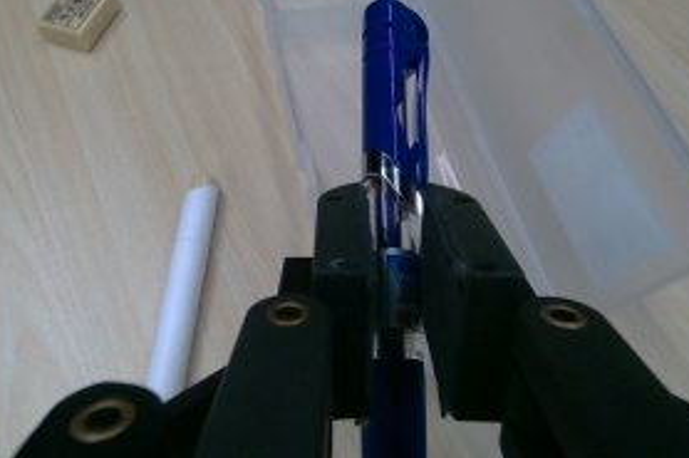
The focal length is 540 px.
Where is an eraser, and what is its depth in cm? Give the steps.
Location: (83, 11)
Edge pixels: (56, 0), (101, 31)
Size in the image = √((101 − 56)² + (31 − 0)²) = 55 px
True size ≈ 2.5 cm
Distance = focal length × true size ÷ size in the image = 540 × 2.5 ÷ 55 = 24.5 cm
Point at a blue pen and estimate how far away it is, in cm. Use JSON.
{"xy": [395, 60], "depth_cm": 10.4}
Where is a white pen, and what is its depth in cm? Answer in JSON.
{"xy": [167, 377], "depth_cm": 17.6}
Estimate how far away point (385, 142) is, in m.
0.096
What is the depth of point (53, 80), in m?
0.242
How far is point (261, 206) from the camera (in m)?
0.221
